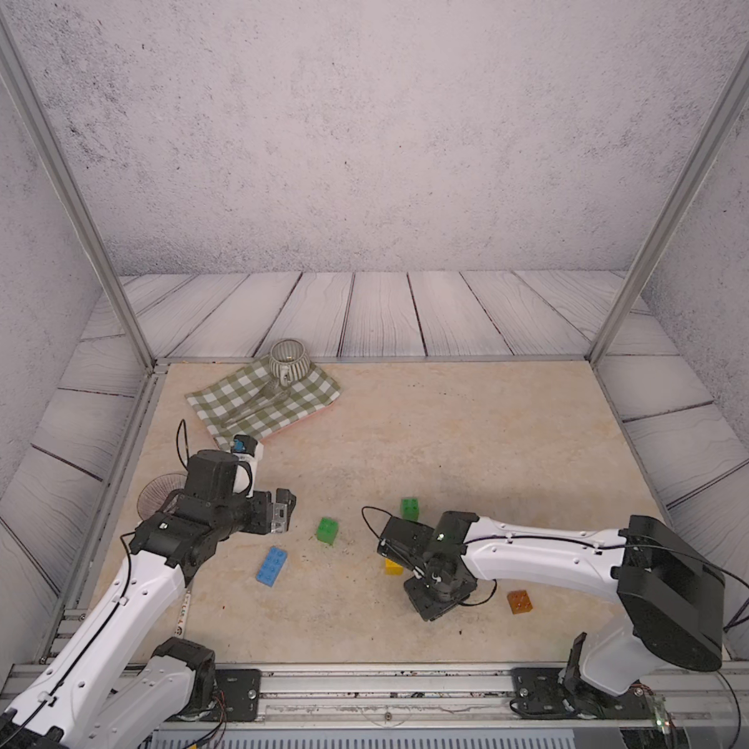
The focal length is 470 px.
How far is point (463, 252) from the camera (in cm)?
104.6
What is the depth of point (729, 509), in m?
0.84
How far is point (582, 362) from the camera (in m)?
1.24
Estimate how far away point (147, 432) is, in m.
1.09
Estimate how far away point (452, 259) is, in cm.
106.0
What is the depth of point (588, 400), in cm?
115.7
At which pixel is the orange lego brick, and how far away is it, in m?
(518, 601), 0.827 m
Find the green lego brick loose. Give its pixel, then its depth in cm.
(326, 528), 90.0 cm
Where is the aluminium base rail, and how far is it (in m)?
(714, 704), 0.742 m
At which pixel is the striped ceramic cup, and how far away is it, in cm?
(289, 362), 113.1 cm
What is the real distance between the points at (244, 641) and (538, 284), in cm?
97.5
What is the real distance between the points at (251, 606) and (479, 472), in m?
0.53
